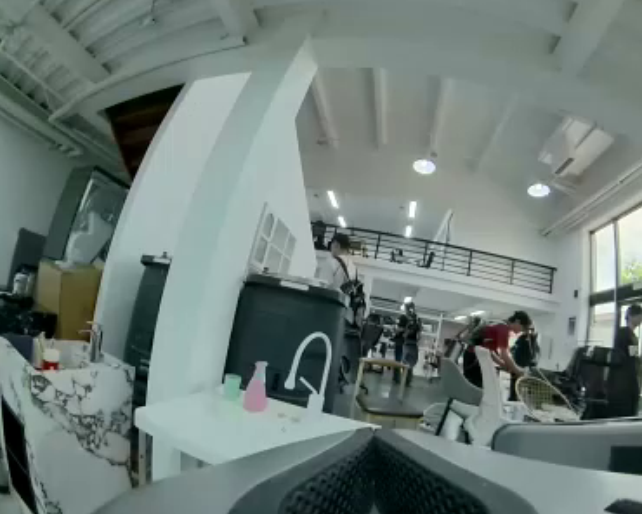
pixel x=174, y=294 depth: 1010 mm.
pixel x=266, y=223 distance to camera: 2849 mm.
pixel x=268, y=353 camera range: 1177 mm.
